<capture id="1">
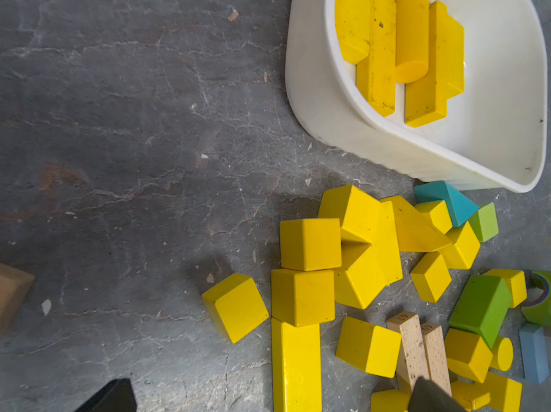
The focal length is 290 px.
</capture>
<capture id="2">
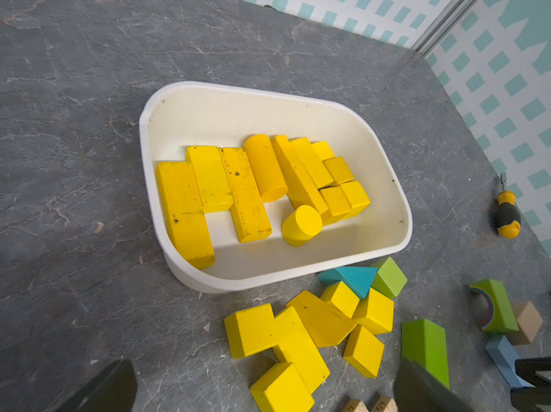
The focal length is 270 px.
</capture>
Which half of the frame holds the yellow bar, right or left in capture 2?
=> left
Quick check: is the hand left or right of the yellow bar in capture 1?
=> left
